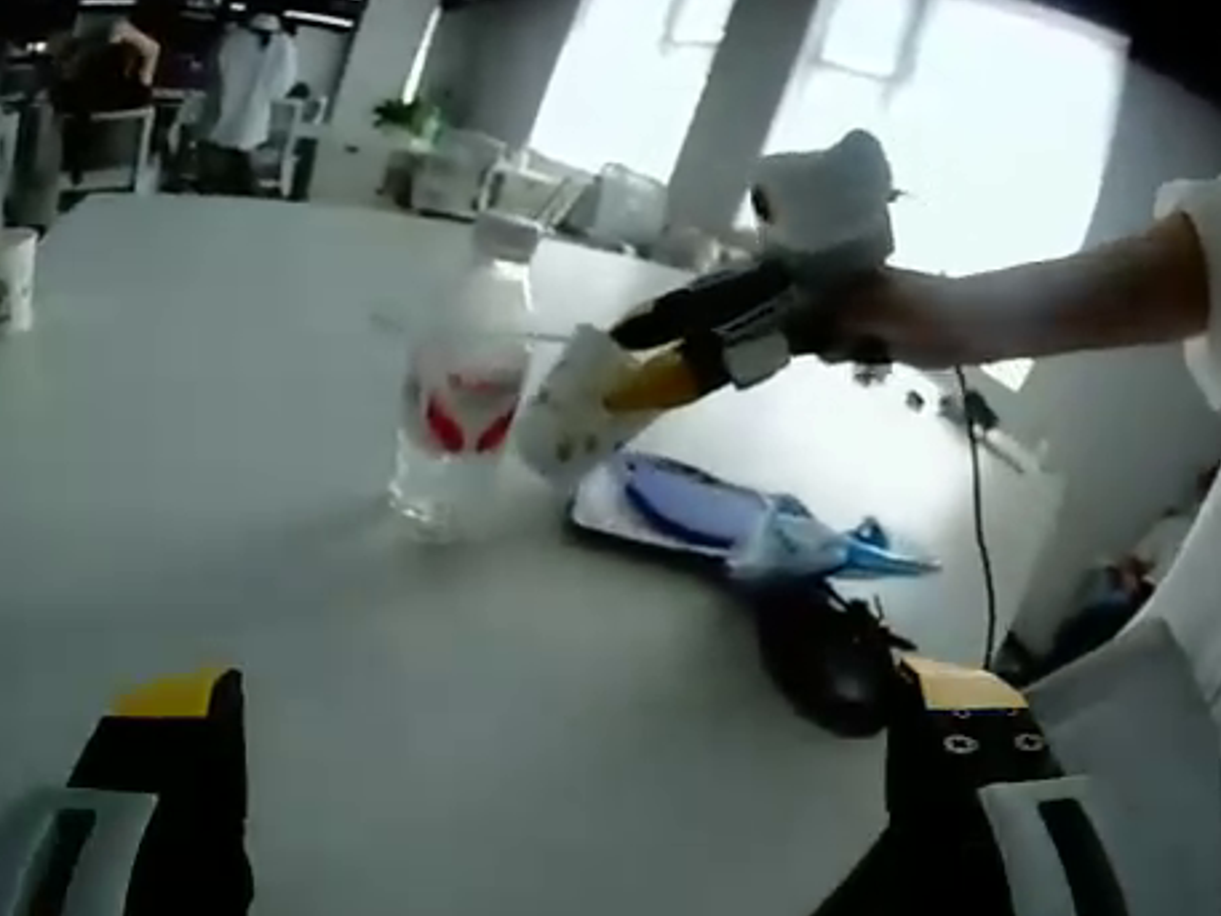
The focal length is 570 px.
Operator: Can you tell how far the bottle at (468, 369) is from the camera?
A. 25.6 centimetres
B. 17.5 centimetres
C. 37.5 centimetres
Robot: A
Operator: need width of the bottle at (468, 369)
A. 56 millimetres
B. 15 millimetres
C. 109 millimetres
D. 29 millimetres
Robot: A
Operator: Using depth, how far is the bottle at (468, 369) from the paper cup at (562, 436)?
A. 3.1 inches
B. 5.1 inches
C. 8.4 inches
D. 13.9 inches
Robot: A
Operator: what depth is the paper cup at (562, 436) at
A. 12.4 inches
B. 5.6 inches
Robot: A
